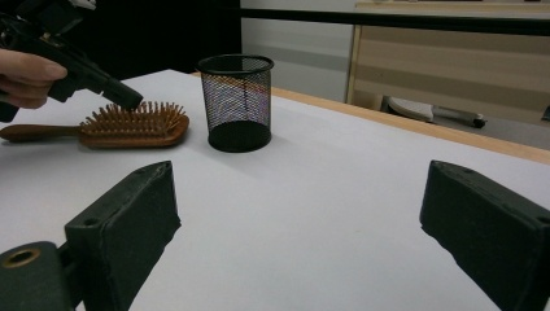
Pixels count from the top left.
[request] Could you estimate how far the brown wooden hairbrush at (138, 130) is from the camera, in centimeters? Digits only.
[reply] 34.8
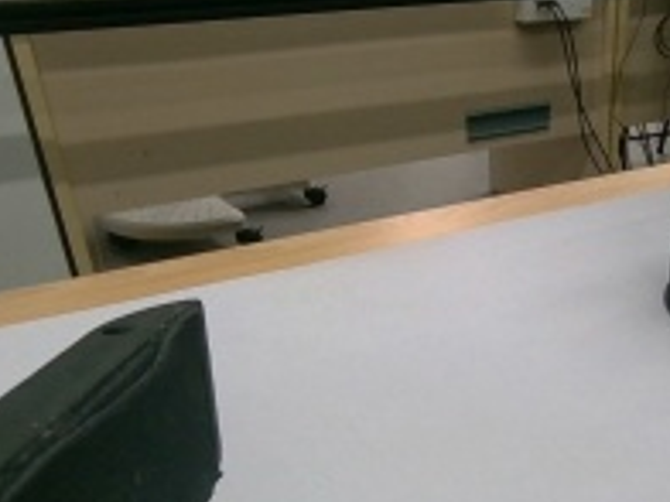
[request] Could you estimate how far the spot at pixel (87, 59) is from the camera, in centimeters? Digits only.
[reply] 135.1
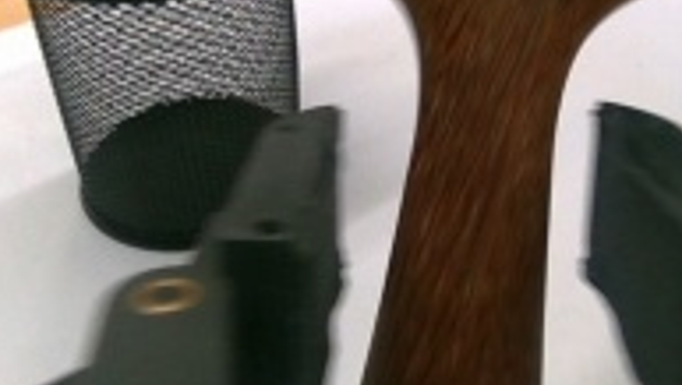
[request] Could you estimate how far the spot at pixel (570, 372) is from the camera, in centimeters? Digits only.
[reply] 22.0
